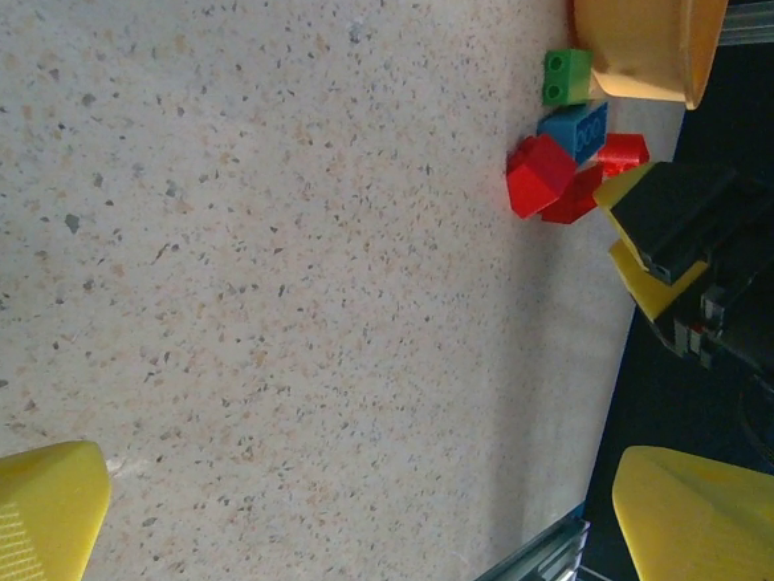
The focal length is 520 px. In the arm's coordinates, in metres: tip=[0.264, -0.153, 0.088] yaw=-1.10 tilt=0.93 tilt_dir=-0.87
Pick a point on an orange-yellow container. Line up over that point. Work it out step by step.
Orange-yellow container: pixel (648, 24)
Spot straight below the gripper: (133, 358)
Offset right in the image ≈ 0.291 m
Offset up in the image ≈ 0.117 m
Image right, in the arm's axes = (cos(yaw), sin(yaw)) = (cos(-1.10), sin(-1.10)) = (0.454, -0.891)
Image up, in the arm's axes = (-sin(yaw), cos(yaw)) = (0.891, 0.454)
Move = offset right · image right + offset up · image up = 0.291 · (0.454, -0.891) + 0.117 · (0.891, 0.454) = (0.236, -0.206) m
Goal = tip + move = (0.264, -0.153) + (0.236, -0.206) = (0.500, -0.359) m
Distance to move = √(0.236² + (-0.206)²) = 0.313 m
Lined up before the move (within 0.02 m)? 0.313 ≥ 0.02, so no
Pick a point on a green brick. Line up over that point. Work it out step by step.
Green brick: pixel (566, 66)
Spot straight below the gripper: (133, 358)
Offset right in the image ≈ 0.270 m
Offset up in the image ≈ 0.095 m
Image right, in the arm's axes = (cos(yaw), sin(yaw)) = (cos(-1.10), sin(-1.10)) = (0.454, -0.891)
Image up, in the arm's axes = (-sin(yaw), cos(yaw)) = (0.891, 0.454)
Move = offset right · image right + offset up · image up = 0.270 · (0.454, -0.891) + 0.095 · (0.891, 0.454) = (0.207, -0.197) m
Goal = tip + move = (0.264, -0.153) + (0.207, -0.197) = (0.471, -0.350) m
Distance to move = √(0.207² + (-0.197)²) = 0.286 m
Lined up before the move (within 0.02 m)? 0.286 ≥ 0.02, so no
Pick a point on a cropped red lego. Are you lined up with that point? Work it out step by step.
Cropped red lego: pixel (540, 169)
Spot straight below the gripper: (133, 358)
Offset right in the image ≈ 0.231 m
Offset up in the image ≈ 0.038 m
Image right, in the arm's axes = (cos(yaw), sin(yaw)) = (cos(-1.10), sin(-1.10)) = (0.454, -0.891)
Image up, in the arm's axes = (-sin(yaw), cos(yaw)) = (0.891, 0.454)
Move = offset right · image right + offset up · image up = 0.231 · (0.454, -0.891) + 0.038 · (0.891, 0.454) = (0.139, -0.189) m
Goal = tip + move = (0.264, -0.153) + (0.139, -0.189) = (0.403, -0.342) m
Distance to move = √(0.139² + (-0.189)²) = 0.235 m
Lined up (within 0.02 m)? 0.235 ≥ 0.02, so no
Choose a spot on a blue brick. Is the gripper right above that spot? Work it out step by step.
Blue brick: pixel (578, 129)
Spot straight below the gripper: (133, 358)
Offset right in the image ≈ 0.284 m
Offset up in the image ≈ 0.060 m
Image right, in the arm's axes = (cos(yaw), sin(yaw)) = (cos(-1.10), sin(-1.10)) = (0.454, -0.891)
Image up, in the arm's axes = (-sin(yaw), cos(yaw)) = (0.891, 0.454)
Move = offset right · image right + offset up · image up = 0.284 · (0.454, -0.891) + 0.060 · (0.891, 0.454) = (0.182, -0.226) m
Goal = tip + move = (0.264, -0.153) + (0.182, -0.226) = (0.446, -0.379) m
Distance to move = √(0.182² + (-0.226)²) = 0.290 m
Lined up (within 0.02 m)? 0.290 ≥ 0.02, so no
